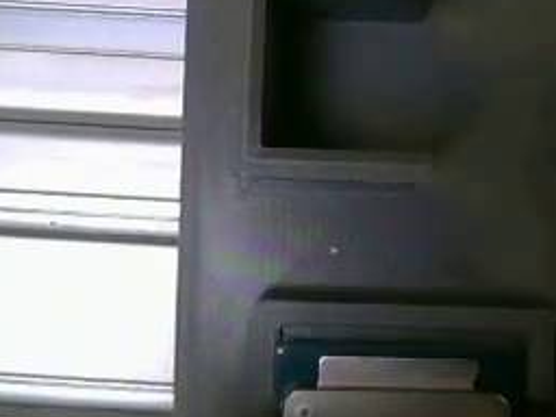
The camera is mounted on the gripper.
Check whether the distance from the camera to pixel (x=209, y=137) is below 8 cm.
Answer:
No.
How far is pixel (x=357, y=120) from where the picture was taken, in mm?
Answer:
About 175 mm.
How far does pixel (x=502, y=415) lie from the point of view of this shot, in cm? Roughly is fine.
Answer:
About 16 cm.
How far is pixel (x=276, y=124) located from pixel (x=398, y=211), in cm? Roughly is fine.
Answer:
About 3 cm.
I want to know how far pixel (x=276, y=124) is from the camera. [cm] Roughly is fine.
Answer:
About 16 cm.
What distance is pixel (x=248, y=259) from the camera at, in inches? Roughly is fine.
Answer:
About 7 in.
